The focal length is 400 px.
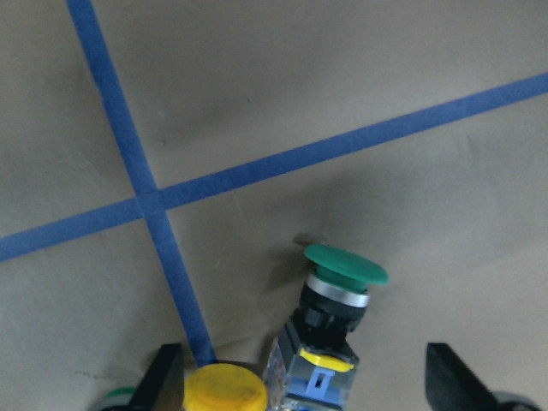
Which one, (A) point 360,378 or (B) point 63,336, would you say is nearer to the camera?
(B) point 63,336

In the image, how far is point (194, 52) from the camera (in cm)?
17.8

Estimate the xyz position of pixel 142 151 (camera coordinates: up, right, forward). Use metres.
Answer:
(0.024, -0.061, 0.179)

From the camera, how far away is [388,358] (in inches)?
8.11

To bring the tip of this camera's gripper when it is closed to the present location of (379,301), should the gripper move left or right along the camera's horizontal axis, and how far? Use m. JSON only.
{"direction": "right", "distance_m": 0.040}

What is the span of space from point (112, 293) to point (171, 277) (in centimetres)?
2.7

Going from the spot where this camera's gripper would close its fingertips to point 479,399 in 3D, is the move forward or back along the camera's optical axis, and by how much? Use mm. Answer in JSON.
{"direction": "back", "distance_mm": 50}

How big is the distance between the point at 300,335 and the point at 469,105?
0.14m

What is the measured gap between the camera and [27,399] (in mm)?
182

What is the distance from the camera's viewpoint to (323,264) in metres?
0.17

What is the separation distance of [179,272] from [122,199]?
0.140ft

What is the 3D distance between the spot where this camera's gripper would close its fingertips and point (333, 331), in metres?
0.01

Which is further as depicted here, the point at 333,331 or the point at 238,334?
the point at 238,334

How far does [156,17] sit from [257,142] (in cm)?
7.0

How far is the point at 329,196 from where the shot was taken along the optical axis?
0.633 feet

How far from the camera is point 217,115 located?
0.18 meters

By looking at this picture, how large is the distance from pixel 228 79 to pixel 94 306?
121 mm

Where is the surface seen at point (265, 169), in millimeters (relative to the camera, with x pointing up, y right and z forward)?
(17, -6, 187)

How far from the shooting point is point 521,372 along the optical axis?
21.8cm

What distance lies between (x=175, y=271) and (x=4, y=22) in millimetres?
129

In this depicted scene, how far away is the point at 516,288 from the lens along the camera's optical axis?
0.697 feet

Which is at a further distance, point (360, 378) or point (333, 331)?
point (360, 378)

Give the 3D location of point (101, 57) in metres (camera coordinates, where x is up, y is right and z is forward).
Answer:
(0.064, -0.077, 0.172)

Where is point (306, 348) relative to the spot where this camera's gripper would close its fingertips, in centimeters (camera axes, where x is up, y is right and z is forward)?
(0.0, 0.0, 0.1)

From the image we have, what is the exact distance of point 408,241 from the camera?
0.660 ft
